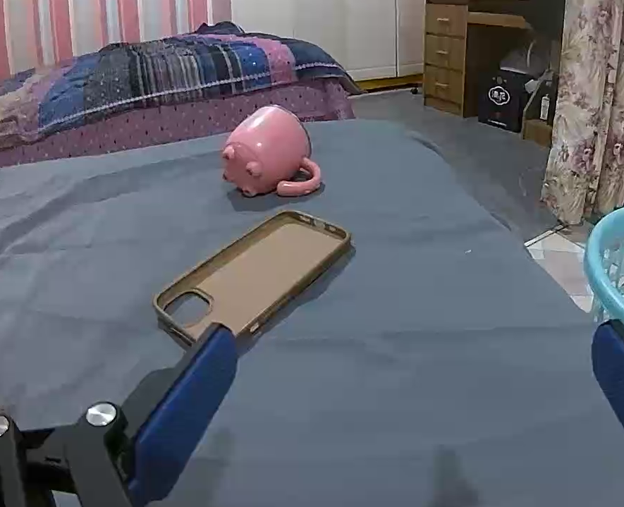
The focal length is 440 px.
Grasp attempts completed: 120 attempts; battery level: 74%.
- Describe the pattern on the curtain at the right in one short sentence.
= The curtain has a floral pattern.
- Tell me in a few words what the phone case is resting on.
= on the grey cloth
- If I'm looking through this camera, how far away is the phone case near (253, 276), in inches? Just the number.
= 12.3
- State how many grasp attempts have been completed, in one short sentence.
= 120 grasp attempts have been completed.
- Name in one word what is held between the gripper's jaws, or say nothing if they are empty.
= Nothing
